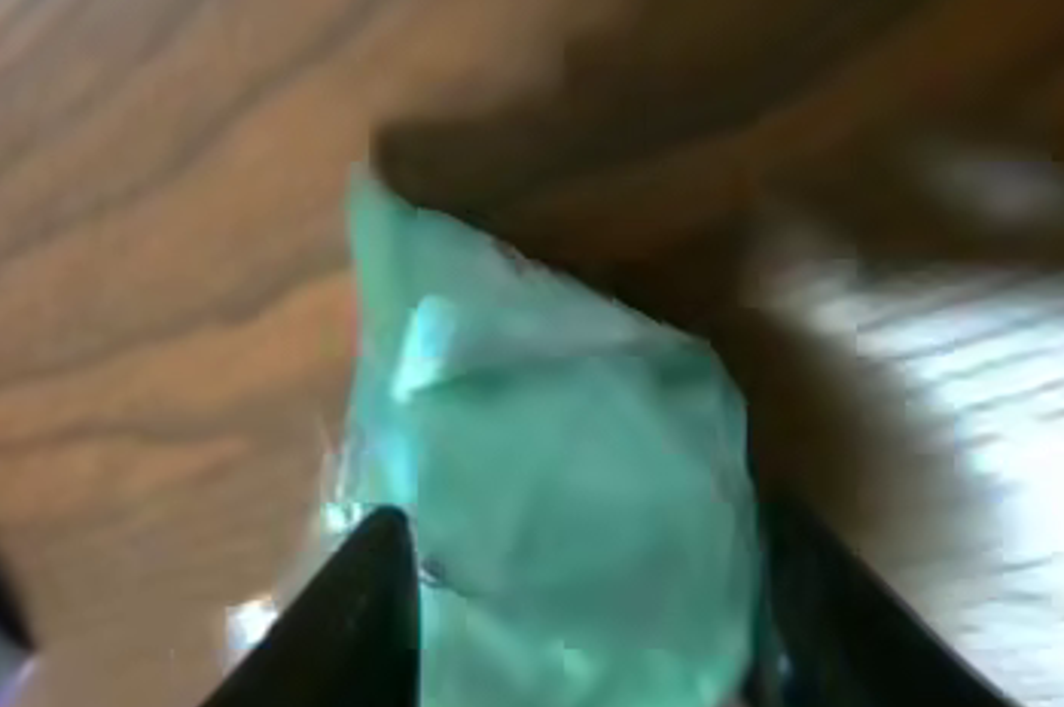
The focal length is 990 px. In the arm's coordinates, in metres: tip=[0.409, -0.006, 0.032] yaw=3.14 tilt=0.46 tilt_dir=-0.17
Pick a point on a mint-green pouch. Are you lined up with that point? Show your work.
Mint-green pouch: at (547, 419)
Where the gripper would land: (603, 512)
Offset right in the image ≈ -0.010 m
Offset up in the image ≈ 0.006 m
Image right, in the arm's axes = (cos(yaw), sin(yaw)) = (cos(3.14), sin(3.14)) = (-1.000, 0.002)
Image up, in the arm's axes = (-sin(yaw), cos(yaw)) = (-0.002, -1.000)
Move = offset right × image right + offset up × image up = -0.010 × (-1.000, 0.002) + 0.006 × (-0.002, -1.000) = (0.010, -0.006) m
Target = tip + move = (0.409, -0.006) + (0.010, -0.006) = (0.419, -0.012) m
Distance to move = √(0.010² + (-0.006)²) = 0.012 m
Lined up (within 0.02 m)? 0.012 < 0.02, so yes
